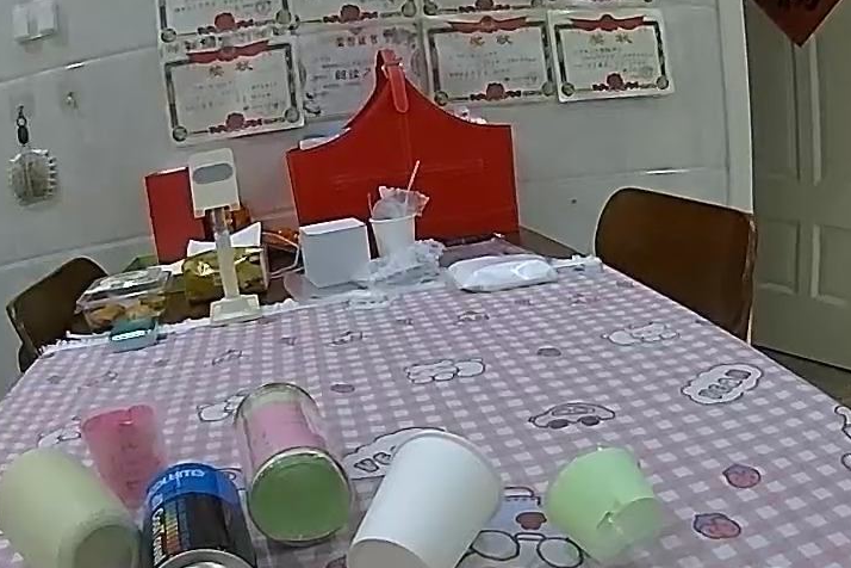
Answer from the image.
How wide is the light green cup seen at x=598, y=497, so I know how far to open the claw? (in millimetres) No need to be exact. 56 mm
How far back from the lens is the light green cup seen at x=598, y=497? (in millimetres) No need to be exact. 395 mm
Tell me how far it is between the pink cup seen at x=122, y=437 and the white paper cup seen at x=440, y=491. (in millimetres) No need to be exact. 256 mm
